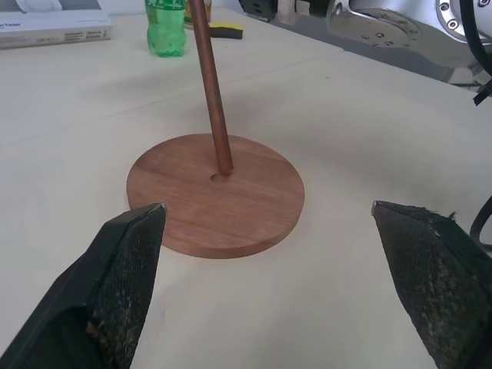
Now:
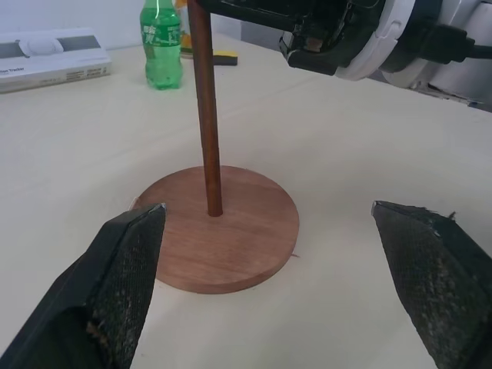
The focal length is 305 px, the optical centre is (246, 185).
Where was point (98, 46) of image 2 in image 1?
[99, 8]
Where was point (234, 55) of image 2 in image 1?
[240, 28]
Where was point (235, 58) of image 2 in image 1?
[240, 32]
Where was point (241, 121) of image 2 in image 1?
[246, 93]
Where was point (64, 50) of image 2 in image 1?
[63, 8]
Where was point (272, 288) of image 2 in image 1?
[276, 256]
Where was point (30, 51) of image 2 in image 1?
[27, 6]
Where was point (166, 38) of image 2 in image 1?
[170, 2]
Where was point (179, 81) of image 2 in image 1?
[182, 49]
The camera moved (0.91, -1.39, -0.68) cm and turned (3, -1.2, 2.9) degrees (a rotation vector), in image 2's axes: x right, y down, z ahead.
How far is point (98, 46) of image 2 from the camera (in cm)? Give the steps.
Match in image 1: (99, 8)
Lens distortion: small
With the camera's turn undone = (99, 8) rotated by (-3, 1.2, -2.9) degrees = (103, 37)
Disparity in y = 37 − 46 = -9 px, too small to triangulate
Depth ≈ 51.8 cm
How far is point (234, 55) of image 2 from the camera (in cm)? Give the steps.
Match in image 1: (240, 28)
Lens distortion: small
With the camera's turn undone = (240, 28) rotated by (-3, 1.2, -2.9) degrees = (239, 48)
Disparity in y = 48 − 55 = -7 px, too small to triangulate
Depth ≈ 64.0 cm
